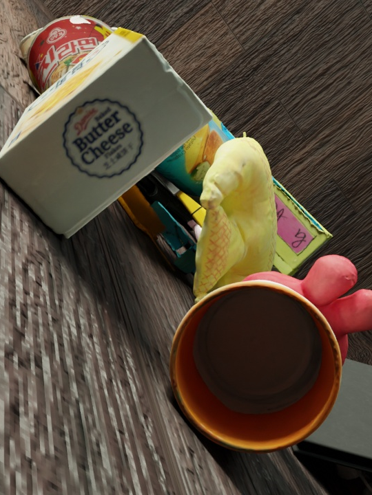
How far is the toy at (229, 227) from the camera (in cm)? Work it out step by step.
Opposite edges: (242, 133), (232, 283)
Actual size ≈ 13.4 cm
Size in pixels = √((242 - 232)² + (283 - 133)²) = 150 px
Focal length ≈ 630 px
Depth = focal length · actual size / size in pixels = 630 · 13.4 / 150 = 56.3 cm
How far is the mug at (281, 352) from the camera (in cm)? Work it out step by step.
Opposite edges: (169, 366), (342, 366)
Actual size ≈ 9.6 cm
Size in pixels = 342 - 169 = 173 px
Depth = focal length · actual size / size in pixels = 630 · 9.6 / 173 = 35.0 cm
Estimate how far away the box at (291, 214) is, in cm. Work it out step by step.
Opposite edges: (210, 111), (331, 236)
Actual size ≈ 22.0 cm
Size in pixels = √((331 - 210)² + (236 - 111)²) = 174 px
Depth = focal length · actual size / size in pixels = 630 · 22.0 / 174 = 79.7 cm
